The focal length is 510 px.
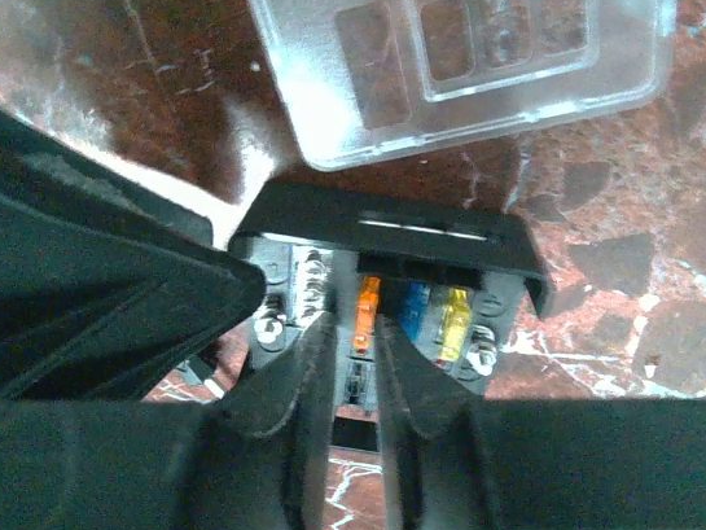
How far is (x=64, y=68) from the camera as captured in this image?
144 mm

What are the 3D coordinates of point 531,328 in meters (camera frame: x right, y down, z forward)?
(0.064, 0.023, 0.180)

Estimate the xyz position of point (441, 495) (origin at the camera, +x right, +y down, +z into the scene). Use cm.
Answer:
(0.8, 2.2, 4.8)

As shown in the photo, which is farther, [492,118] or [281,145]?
[281,145]

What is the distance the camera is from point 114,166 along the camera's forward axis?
0.161 meters

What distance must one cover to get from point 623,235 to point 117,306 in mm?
144

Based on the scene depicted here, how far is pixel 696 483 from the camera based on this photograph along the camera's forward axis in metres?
0.030

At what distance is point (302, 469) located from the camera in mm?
67

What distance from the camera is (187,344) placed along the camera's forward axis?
0.122 metres

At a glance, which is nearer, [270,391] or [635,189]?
[270,391]

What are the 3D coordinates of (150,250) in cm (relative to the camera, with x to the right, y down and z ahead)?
(-4.1, -0.3, 10.2)

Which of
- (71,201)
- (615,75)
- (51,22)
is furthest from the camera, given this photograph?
(51,22)

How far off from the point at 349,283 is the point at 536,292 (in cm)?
5.1

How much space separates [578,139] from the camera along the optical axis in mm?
141

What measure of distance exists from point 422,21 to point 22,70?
11.7cm

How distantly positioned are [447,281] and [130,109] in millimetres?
105

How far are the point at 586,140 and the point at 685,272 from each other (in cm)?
6.0

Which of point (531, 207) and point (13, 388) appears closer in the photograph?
point (13, 388)

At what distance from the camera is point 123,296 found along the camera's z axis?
10.2 cm

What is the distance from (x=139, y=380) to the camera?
0.375 ft

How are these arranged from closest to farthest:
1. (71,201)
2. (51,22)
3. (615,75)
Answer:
(71,201) < (615,75) < (51,22)

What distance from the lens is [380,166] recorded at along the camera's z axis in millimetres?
152

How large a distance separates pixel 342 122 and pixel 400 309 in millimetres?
54
